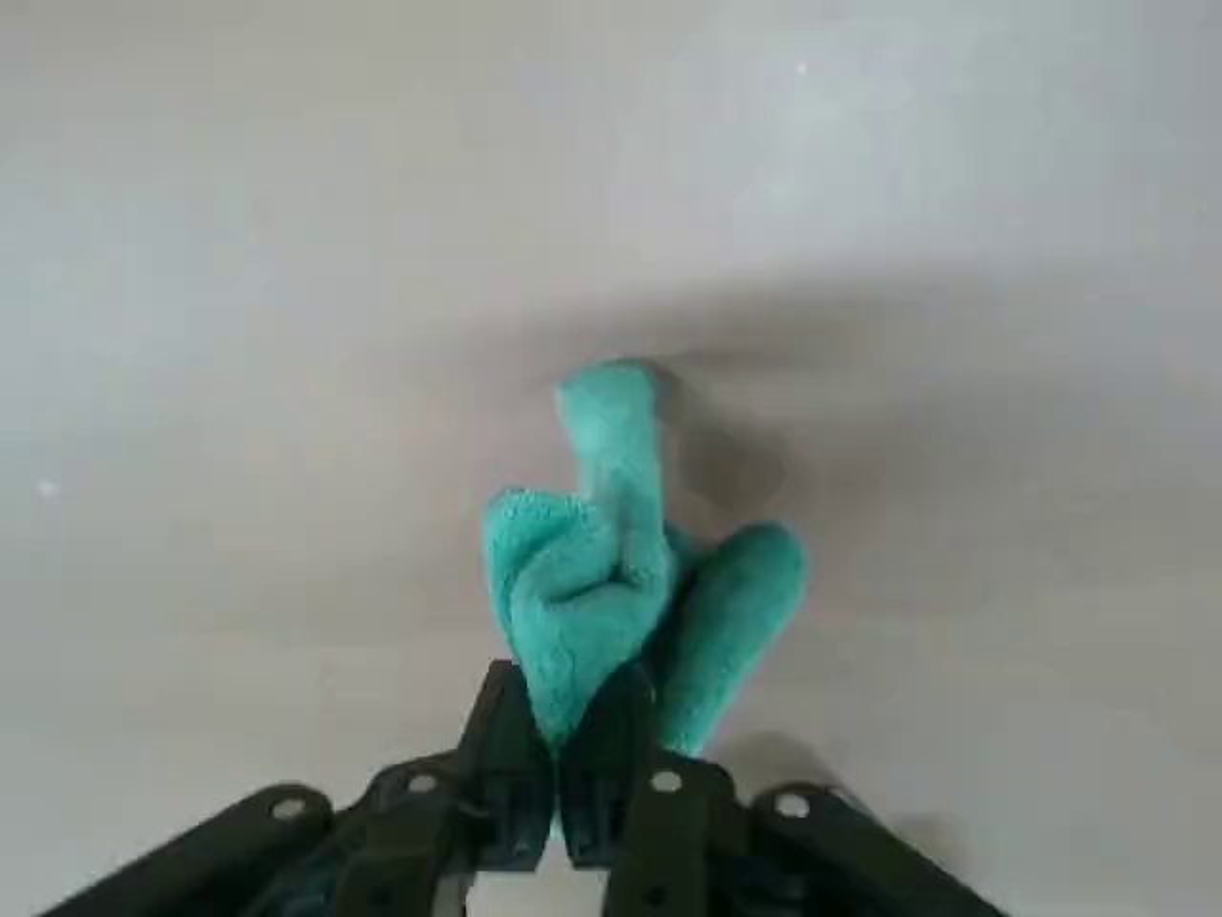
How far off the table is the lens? about 11.3 inches
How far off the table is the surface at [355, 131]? about 0.0 inches
